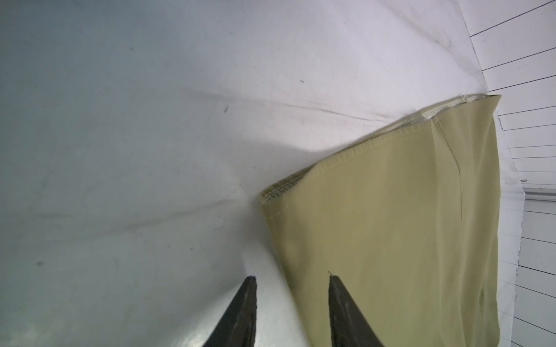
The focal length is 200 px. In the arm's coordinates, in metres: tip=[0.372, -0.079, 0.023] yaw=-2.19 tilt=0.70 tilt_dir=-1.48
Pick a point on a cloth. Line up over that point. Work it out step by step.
Cloth: pixel (385, 217)
Going straight down, the gripper lands at: (268, 269)
Error right in the picture ≈ 0.104 m
Error up in the picture ≈ 0.015 m
Picture right, in the arm's axes = (cos(yaw), sin(yaw)) = (cos(-2.19), sin(-2.19)) = (-0.580, -0.814)
Picture up, in the arm's axes = (-sin(yaw), cos(yaw)) = (0.814, -0.580)
Move = error right * picture right + error up * picture up = 0.104 * (-0.580, -0.814) + 0.015 * (0.814, -0.580) = (-0.048, -0.093) m
Goal = tip + move = (0.372, -0.079) + (-0.048, -0.093) = (0.324, -0.172) m
Distance to move = sqrt((-0.048)^2 + (-0.093)^2) = 0.105 m
Lined up before moving (within 0.02 m)? 0.105 >= 0.02, so no
